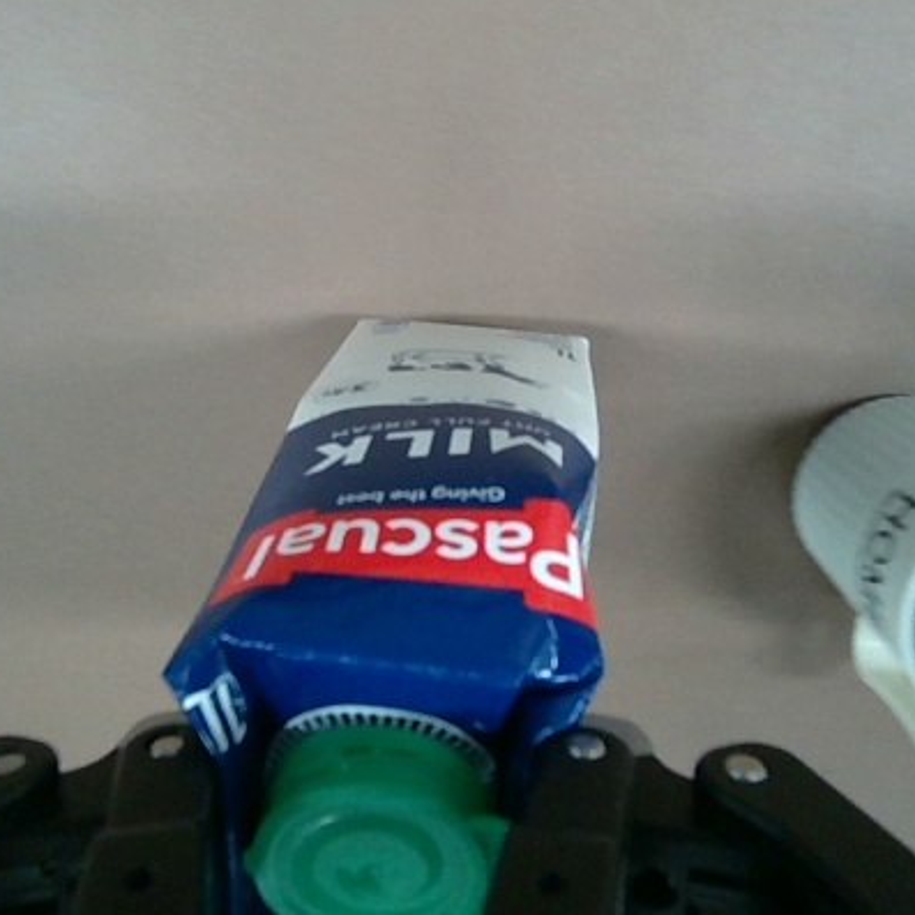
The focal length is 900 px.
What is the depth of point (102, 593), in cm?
35.0
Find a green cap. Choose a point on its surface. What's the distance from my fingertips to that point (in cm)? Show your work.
Where the fingertips would meet: at (400, 709), depth: about 16.4 cm
Green cap: at (381, 823), depth: about 10.9 cm
Forward = object depth - fingertip depth = 10.9 - 16.4 = -5.5 cm
Right of the fingertips: about 0.1 cm
Down from the fingertips: about -0.7 cm
Straight-line distance = sqrt(forward^2 + right^2 + down^2) = sqrt((-5.5)^2 + 0.1^2 + (-0.7)^2) = 5.5 cm
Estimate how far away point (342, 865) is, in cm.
11.1
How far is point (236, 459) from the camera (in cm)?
33.7
